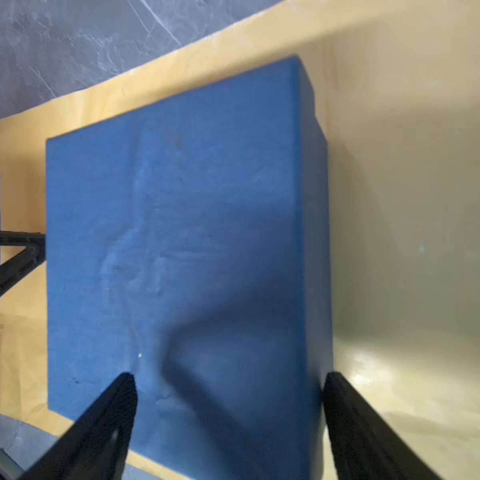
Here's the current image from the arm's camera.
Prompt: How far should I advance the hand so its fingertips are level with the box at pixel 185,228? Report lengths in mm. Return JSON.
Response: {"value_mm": 30}

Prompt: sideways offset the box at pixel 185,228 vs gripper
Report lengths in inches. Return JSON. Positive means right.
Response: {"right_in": -0.7}

